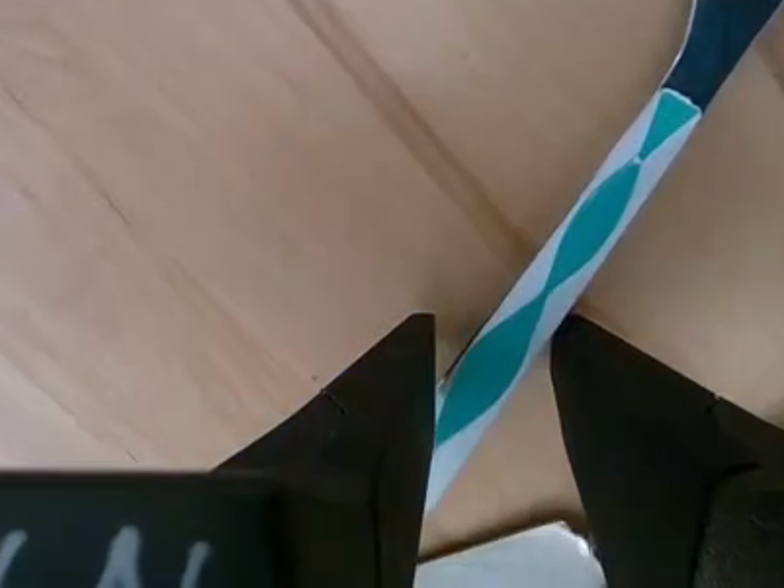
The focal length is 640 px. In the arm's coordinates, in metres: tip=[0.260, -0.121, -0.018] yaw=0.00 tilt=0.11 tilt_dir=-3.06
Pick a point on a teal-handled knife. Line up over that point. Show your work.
Teal-handled knife: pixel (593, 237)
Where the gripper would land: (500, 353)
Gap right in the picture ~ 0.013 m
Gap up in the picture ~ 0.026 m
Picture right, in the arm's axes = (cos(yaw), sin(yaw)) = (cos(0.00), sin(0.00)) = (1.000, 0.000)
Picture up, in the arm's axes = (-sin(yaw), cos(yaw)) = (0.000, 1.000)
Move = gap right * picture right + gap up * picture up = 0.013 * (1.000, 0.000) + 0.026 * (0.000, 1.000) = (0.013, 0.026) m
New position = tip + move = (0.260, -0.121) + (0.013, 0.026) = (0.273, -0.095) m
Length of the move = sqrt(0.013**2 + 0.026**2) = 0.029 m
Lined up before moving (within 0.02 m)? 0.029 >= 0.02, so no
